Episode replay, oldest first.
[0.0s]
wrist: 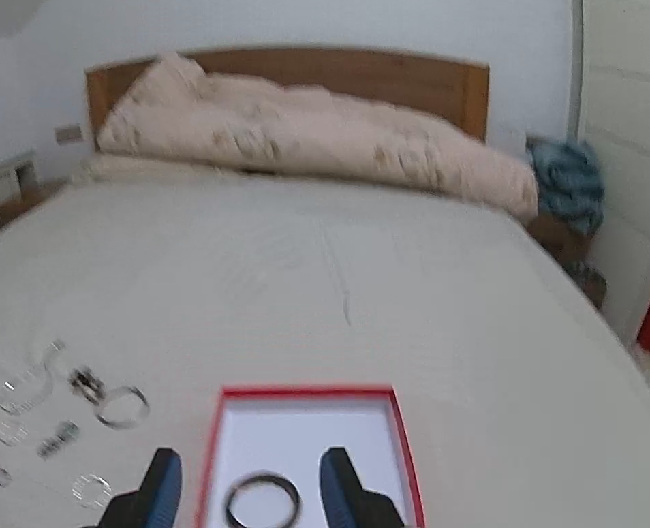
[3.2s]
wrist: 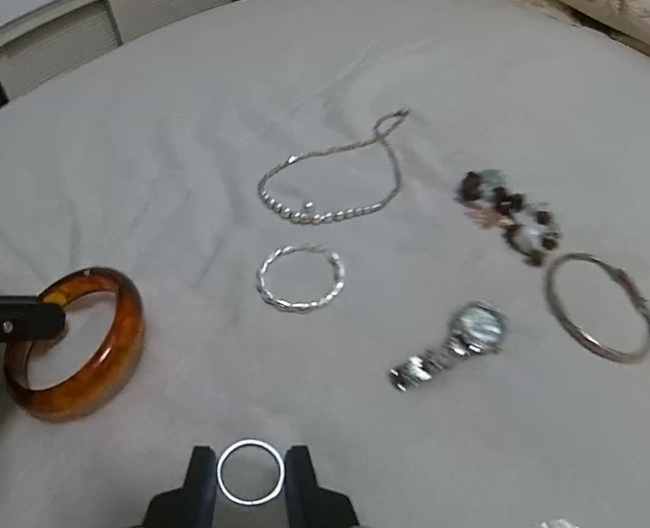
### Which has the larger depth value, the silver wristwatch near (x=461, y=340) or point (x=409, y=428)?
The silver wristwatch near (x=461, y=340)

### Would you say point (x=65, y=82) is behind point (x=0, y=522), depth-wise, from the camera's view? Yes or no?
Yes

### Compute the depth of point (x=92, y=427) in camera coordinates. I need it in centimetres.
Approx. 14.2 centimetres

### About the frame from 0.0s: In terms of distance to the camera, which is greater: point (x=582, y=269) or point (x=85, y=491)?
Point (x=582, y=269)

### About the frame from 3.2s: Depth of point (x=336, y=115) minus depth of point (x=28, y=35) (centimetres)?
Approx. -61.5 centimetres

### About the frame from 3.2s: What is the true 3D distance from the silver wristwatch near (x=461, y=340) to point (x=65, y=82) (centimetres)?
Approx. 68.3 centimetres

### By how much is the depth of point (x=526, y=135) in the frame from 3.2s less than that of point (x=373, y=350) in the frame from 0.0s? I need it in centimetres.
30.8 centimetres

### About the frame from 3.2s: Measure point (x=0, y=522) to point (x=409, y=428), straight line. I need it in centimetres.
Approx. 17.4 centimetres

